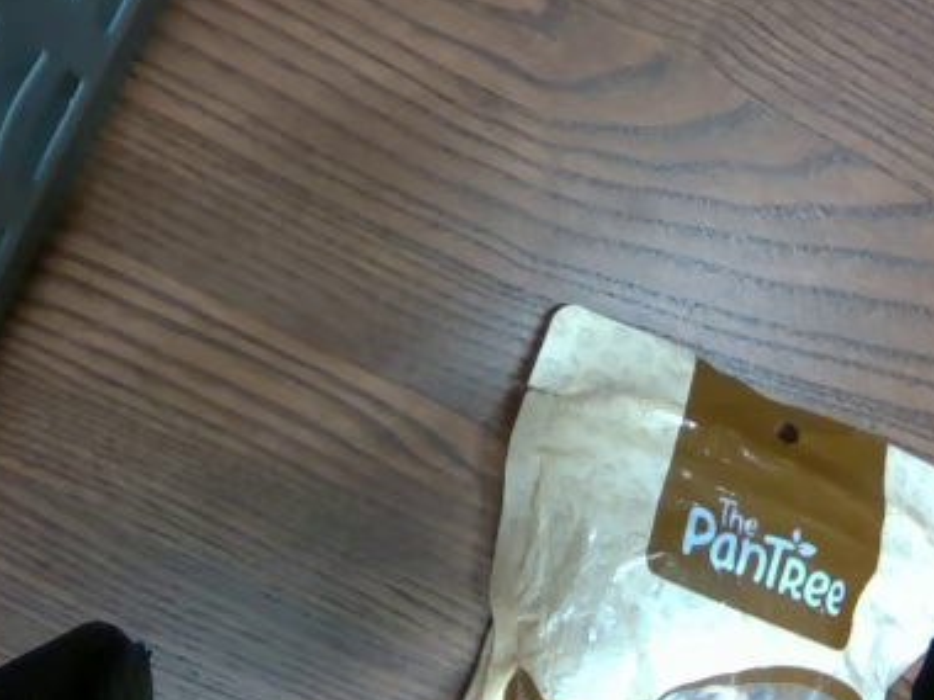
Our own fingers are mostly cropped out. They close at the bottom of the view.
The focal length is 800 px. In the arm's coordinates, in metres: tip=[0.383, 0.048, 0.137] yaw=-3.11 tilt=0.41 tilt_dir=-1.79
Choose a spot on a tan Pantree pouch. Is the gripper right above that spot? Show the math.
Tan Pantree pouch: at (740, 548)
Going straight down, the gripper lands at: (463, 474)
Offset right in the image ≈ 0.073 m
Offset up in the image ≈ -0.015 m
Image right, in the arm's axes = (cos(yaw), sin(yaw)) = (cos(-3.11), sin(-3.11)) = (-1.000, -0.032)
Image up, in the arm's axes = (-sin(yaw), cos(yaw)) = (0.032, -1.000)
Move = offset right × image right + offset up × image up = 0.073 × (-1.000, -0.032) + (-0.015) × (0.032, -1.000) = (-0.073, 0.013) m
Target = tip + move = (0.383, 0.048) + (-0.073, 0.013) = (0.310, 0.061) m
Length of the move = √((-0.073)² + 0.013²) = 0.074 m
Lined up (within 0.02 m)? 0.074 ≥ 0.02, so no
